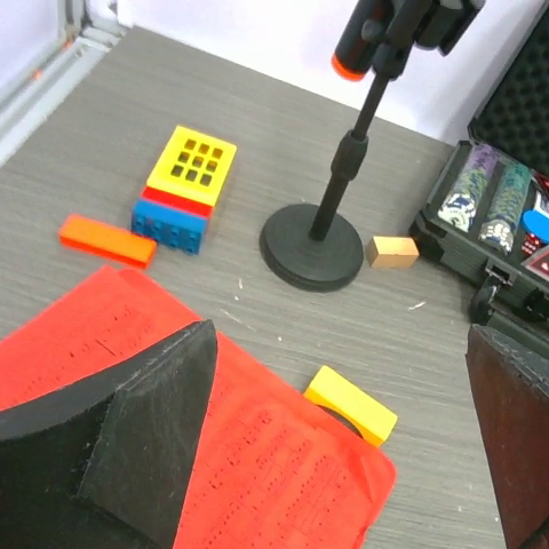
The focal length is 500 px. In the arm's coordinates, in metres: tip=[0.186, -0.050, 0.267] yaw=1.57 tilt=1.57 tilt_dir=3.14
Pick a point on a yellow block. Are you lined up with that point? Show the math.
Yellow block: at (333, 394)
Spot straight below the gripper: (212, 532)
Error right in the picture ≈ 0.076 m
Error up in the picture ≈ 0.104 m
Picture right, in the arm's axes = (cos(yaw), sin(yaw)) = (cos(1.57), sin(1.57)) = (0.001, 1.000)
Picture up, in the arm's axes = (-sin(yaw), cos(yaw)) = (-1.000, 0.001)
Move = error right · picture right + error up · picture up = 0.076 · (0.001, 1.000) + 0.104 · (-1.000, 0.001) = (-0.104, 0.076) m
Target = tip + move = (0.186, -0.050) + (-0.104, 0.076) = (0.082, 0.026) m
Distance to move = √((-0.104)² + 0.076²) = 0.129 m
Lined up (within 0.02 m)? 0.129 ≥ 0.02, so no
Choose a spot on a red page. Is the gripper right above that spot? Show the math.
Red page: at (293, 480)
Spot straight below the gripper: (212, 532)
Error right in the picture ≈ 0.053 m
Error up in the picture ≈ 0.039 m
Picture right, in the arm's axes = (cos(yaw), sin(yaw)) = (cos(1.57), sin(1.57)) = (0.001, 1.000)
Picture up, in the arm's axes = (-sin(yaw), cos(yaw)) = (-1.000, 0.001)
Move = error right · picture right + error up · picture up = 0.053 · (0.001, 1.000) + 0.039 · (-1.000, 0.001) = (-0.039, 0.053) m
Target = tip + move = (0.186, -0.050) + (-0.039, 0.053) = (0.147, 0.003) m
Distance to move = √((-0.039)² + 0.053²) = 0.066 m
Lined up (within 0.02 m)? 0.066 ≥ 0.02, so no
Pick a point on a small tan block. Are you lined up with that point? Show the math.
Small tan block: at (390, 251)
Spot straight below the gripper: (212, 532)
Error right in the picture ≈ 0.137 m
Error up in the picture ≈ 0.280 m
Picture right, in the arm's axes = (cos(yaw), sin(yaw)) = (cos(1.57), sin(1.57)) = (0.001, 1.000)
Picture up, in the arm's axes = (-sin(yaw), cos(yaw)) = (-1.000, 0.001)
Move = error right · picture right + error up · picture up = 0.137 · (0.001, 1.000) + 0.280 · (-1.000, 0.001) = (-0.280, 0.137) m
Target = tip + move = (0.186, -0.050) + (-0.280, 0.137) = (-0.094, 0.087) m
Distance to move = √((-0.280)² + 0.137²) = 0.312 m
Lined up (within 0.02 m)? 0.312 ≥ 0.02, so no
